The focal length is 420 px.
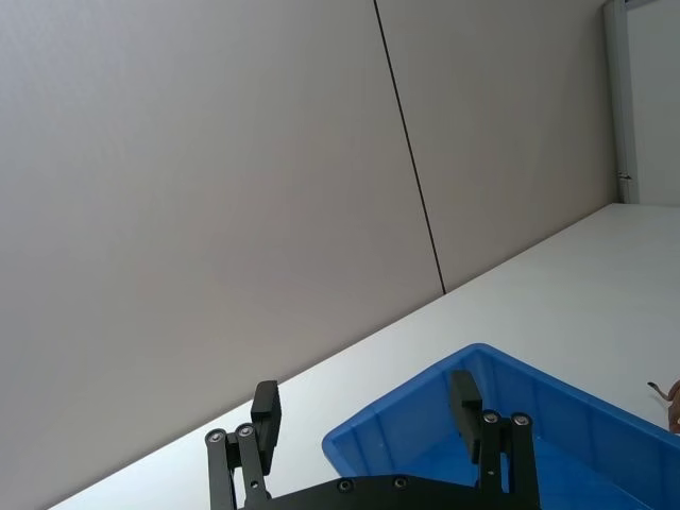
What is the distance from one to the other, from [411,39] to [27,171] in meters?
0.483

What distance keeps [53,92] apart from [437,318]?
524 mm

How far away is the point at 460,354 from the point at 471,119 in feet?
1.299

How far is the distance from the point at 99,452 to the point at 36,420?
0.247 feet

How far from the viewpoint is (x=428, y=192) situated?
0.621m

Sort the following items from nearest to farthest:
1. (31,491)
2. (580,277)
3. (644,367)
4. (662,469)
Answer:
(662,469)
(644,367)
(31,491)
(580,277)

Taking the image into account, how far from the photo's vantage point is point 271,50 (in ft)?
1.602

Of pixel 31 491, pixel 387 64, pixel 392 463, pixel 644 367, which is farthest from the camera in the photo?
pixel 387 64

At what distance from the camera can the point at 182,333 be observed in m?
0.489

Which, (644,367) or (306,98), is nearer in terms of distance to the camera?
(644,367)

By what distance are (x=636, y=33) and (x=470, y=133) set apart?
1.098 ft

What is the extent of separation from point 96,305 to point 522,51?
0.697m

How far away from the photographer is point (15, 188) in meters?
0.395

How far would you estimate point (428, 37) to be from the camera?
0.581m

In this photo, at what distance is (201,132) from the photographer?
18.33 inches

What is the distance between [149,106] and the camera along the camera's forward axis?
0.438 meters

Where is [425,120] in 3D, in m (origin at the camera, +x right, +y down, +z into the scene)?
(0.120, -0.184, 0.600)

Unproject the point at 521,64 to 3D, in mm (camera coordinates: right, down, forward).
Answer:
(285, -294, 661)

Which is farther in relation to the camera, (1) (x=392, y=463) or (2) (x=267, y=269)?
(2) (x=267, y=269)

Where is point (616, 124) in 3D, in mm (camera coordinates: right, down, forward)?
(498, -224, 750)

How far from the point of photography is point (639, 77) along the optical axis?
2.260ft

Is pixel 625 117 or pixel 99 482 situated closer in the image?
pixel 99 482

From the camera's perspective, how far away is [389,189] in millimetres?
589
